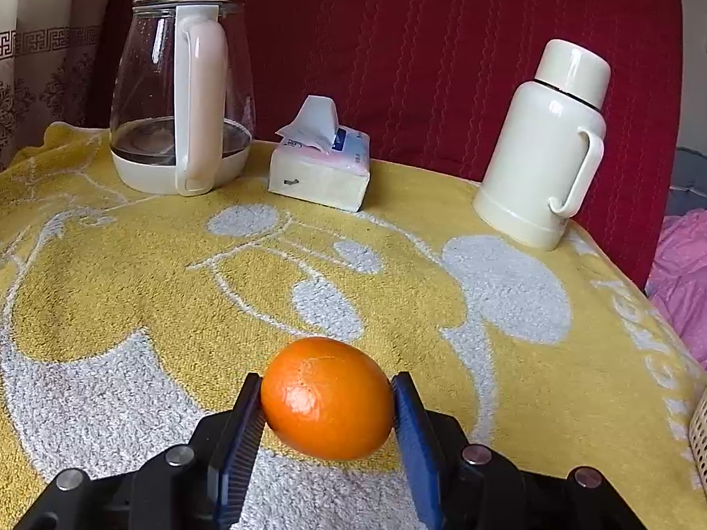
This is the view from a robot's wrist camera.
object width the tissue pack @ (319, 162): 0.087 m
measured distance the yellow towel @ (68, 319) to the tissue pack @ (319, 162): 0.249 m
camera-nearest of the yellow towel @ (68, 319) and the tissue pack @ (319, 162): the yellow towel
